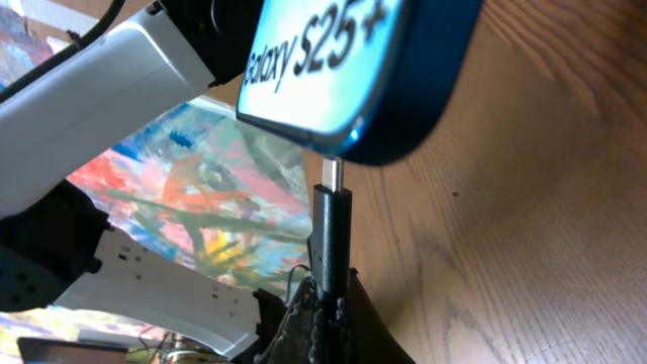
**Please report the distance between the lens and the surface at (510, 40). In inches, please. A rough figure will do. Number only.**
15

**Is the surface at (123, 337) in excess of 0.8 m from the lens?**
yes

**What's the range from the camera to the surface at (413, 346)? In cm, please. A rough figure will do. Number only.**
37

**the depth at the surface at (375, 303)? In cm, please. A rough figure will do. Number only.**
44

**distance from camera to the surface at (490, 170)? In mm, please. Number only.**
350

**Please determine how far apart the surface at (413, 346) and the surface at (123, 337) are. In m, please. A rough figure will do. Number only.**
1.42

